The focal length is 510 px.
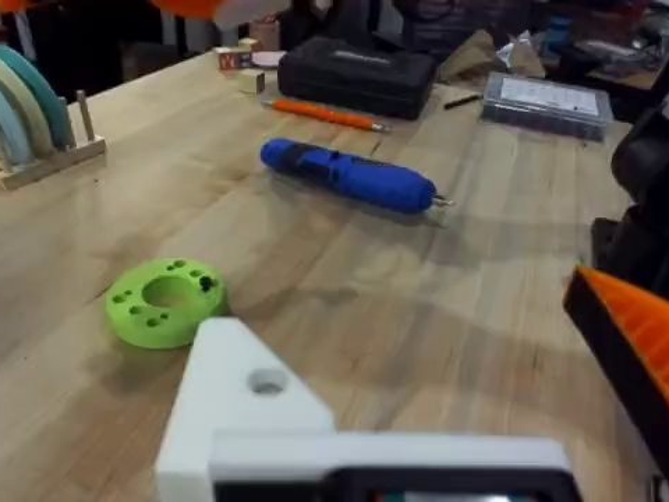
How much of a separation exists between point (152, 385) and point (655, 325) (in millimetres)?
292

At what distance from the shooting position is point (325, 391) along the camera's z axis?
1.143 feet

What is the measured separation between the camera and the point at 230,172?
0.595 meters

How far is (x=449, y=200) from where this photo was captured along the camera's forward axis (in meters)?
0.581

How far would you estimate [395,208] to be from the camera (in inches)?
21.30

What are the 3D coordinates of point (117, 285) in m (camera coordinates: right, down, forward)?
(-0.166, 0.026, 0.387)

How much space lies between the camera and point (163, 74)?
2.787ft

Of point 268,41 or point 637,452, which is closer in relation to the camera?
point 637,452

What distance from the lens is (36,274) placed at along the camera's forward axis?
0.419 meters

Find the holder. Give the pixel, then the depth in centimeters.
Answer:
[241,405], 12.5 centimeters

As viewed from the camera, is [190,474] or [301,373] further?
[301,373]

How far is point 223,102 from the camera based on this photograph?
773mm

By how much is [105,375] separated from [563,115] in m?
0.735

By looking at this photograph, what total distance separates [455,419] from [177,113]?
57.6cm

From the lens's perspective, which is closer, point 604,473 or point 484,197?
point 604,473

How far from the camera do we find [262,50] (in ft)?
3.206

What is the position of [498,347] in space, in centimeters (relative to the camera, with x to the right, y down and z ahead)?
(12.9, 7.6, 39.9)

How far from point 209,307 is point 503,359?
22.8 centimetres
